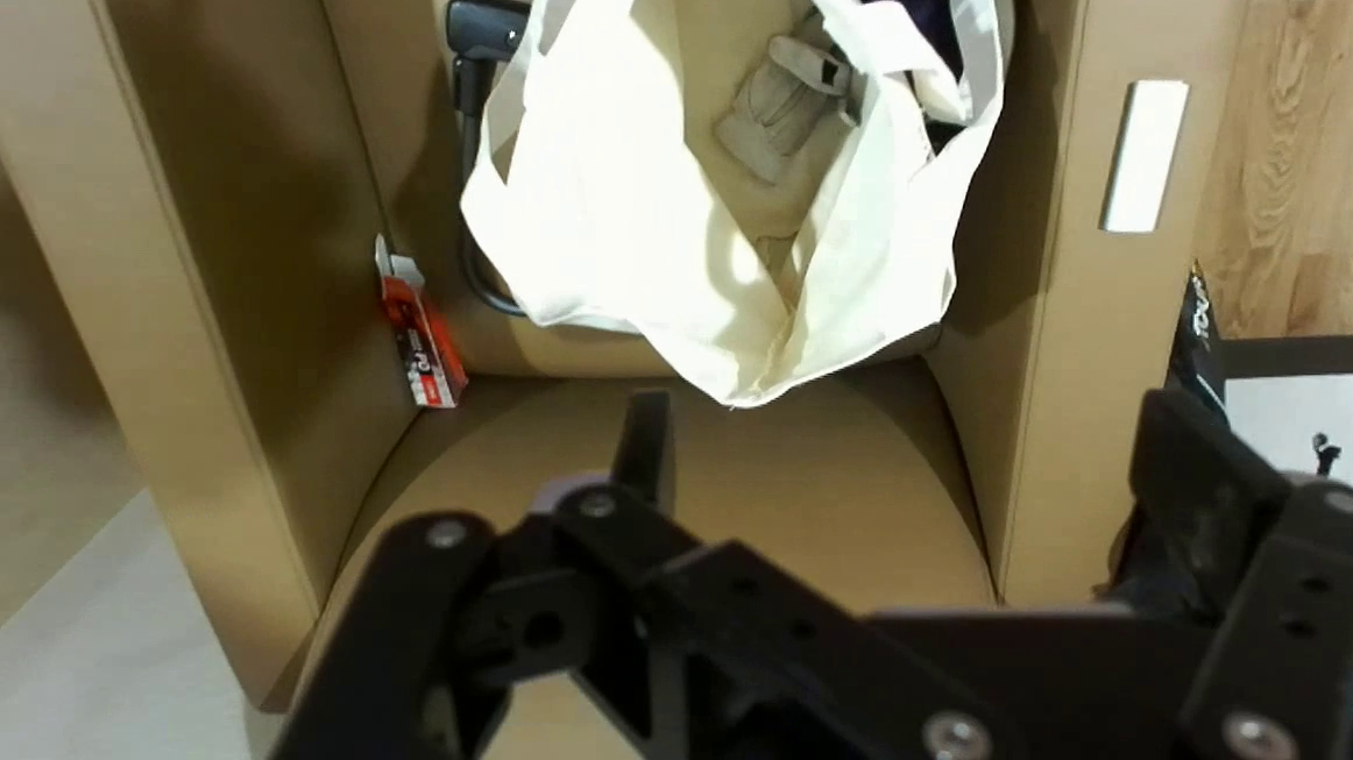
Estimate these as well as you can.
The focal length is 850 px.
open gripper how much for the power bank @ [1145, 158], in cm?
3.8 centimetres
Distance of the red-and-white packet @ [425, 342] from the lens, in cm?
84.7 centimetres
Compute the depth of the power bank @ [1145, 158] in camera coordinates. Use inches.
20.5 inches
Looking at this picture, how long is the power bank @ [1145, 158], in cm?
9.4 centimetres
